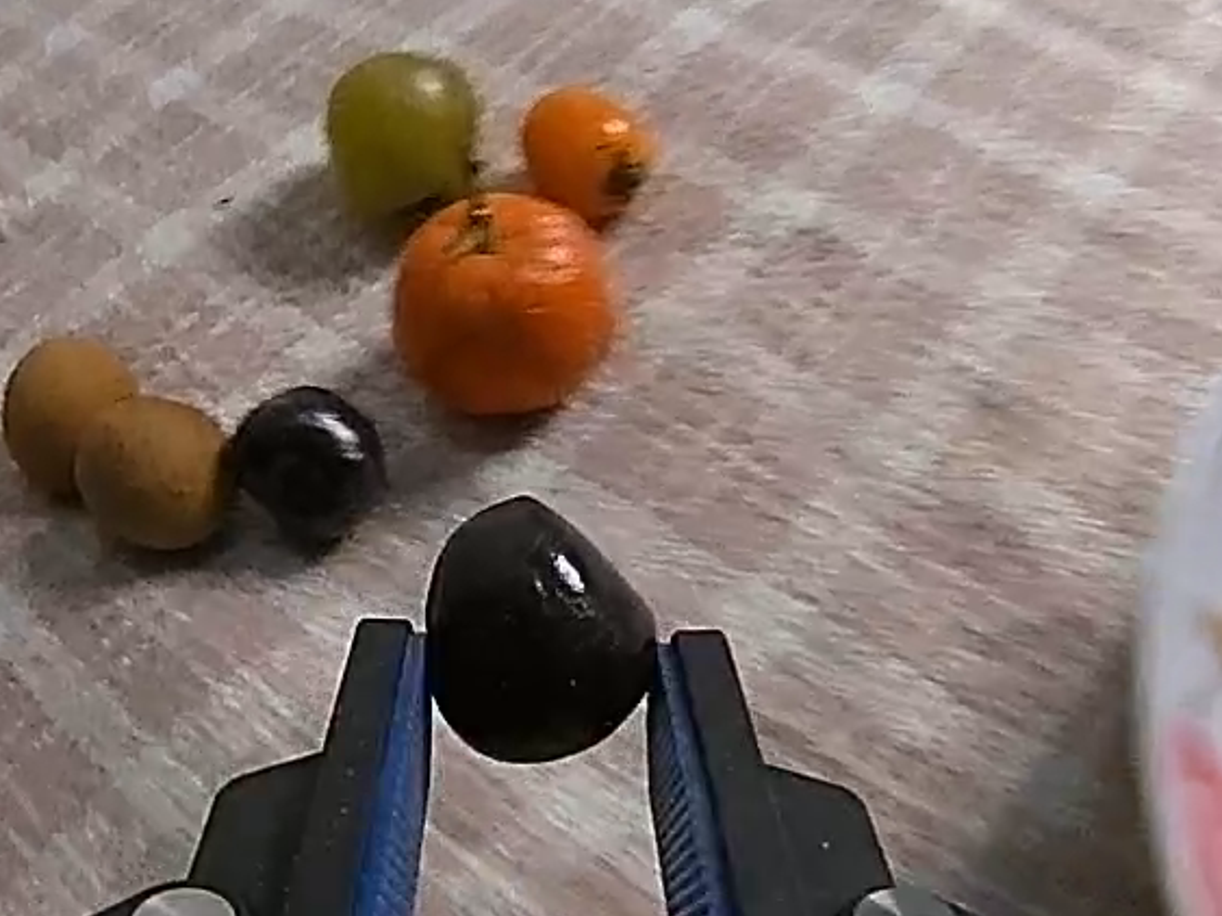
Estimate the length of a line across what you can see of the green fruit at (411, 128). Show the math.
True size: about 3.0 cm
Opposite edges: (327, 149), (475, 113)
Apparent size = sqrt((475 - 327)^2 + (149 - 113)^2) = 152 px
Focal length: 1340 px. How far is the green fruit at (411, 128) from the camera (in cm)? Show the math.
Depth = focal length * true size / apparent size = 1340 * 3.0 / 152 = 26.4 cm
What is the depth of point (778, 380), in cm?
22.6
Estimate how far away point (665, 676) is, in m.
0.111
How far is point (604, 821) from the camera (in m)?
0.175
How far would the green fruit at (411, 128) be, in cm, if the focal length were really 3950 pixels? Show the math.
Depth = focal length * true size / apparent size = 3950 * 3.0 / 152 = 78.0 cm
